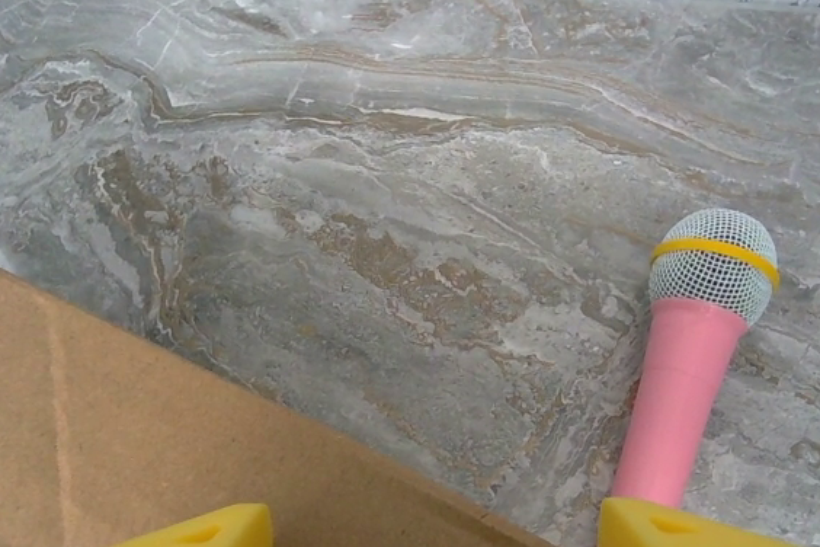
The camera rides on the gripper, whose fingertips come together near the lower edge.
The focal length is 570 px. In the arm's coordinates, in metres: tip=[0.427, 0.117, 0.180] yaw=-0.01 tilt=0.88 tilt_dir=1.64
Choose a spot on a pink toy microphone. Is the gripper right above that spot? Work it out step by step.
Pink toy microphone: at (685, 387)
Going straight down, the gripper lands at: (436, 530)
Gap right in the picture: about 0.088 m
Gap up in the picture: about 0.060 m
Picture right, in the arm's axes = (cos(yaw), sin(yaw)) = (cos(-0.01), sin(-0.01)) = (1.000, -0.010)
Picture up, in the arm's axes = (-sin(yaw), cos(yaw)) = (0.010, 1.000)
Move = gap right * picture right + gap up * picture up = 0.088 * (1.000, -0.010) + 0.060 * (0.010, 1.000) = (0.089, 0.059) m
Target = tip + move = (0.427, 0.117) + (0.089, 0.059) = (0.516, 0.176) m
Distance to move = sqrt(0.089^2 + 0.059^2) = 0.107 m
Lined up (within 0.02 m)? 0.107 >= 0.02, so no
